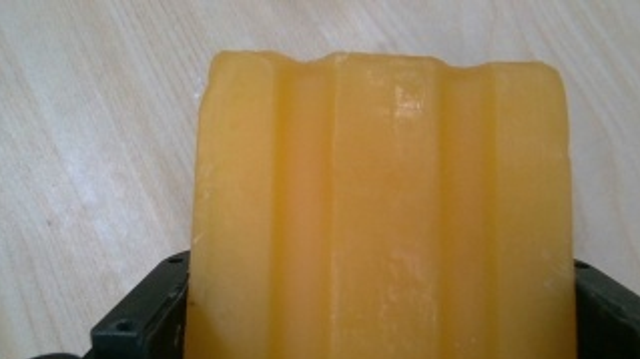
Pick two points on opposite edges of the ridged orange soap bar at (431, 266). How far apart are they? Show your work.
Physical span: about 6.7 cm
Edge pixels: (189, 266), (572, 266)
Apparent span = 572 - 189 = 383 px
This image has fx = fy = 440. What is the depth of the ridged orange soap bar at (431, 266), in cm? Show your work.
Depth = focal length * physical span / apparent span = 440 * 6.7 / 383 = 7.7 cm
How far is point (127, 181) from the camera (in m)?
0.137
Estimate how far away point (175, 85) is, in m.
0.143
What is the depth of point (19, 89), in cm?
14.0
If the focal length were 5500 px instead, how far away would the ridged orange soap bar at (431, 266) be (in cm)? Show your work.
Depth = focal length * physical span / apparent span = 5500 * 6.7 / 383 = 96.2 cm
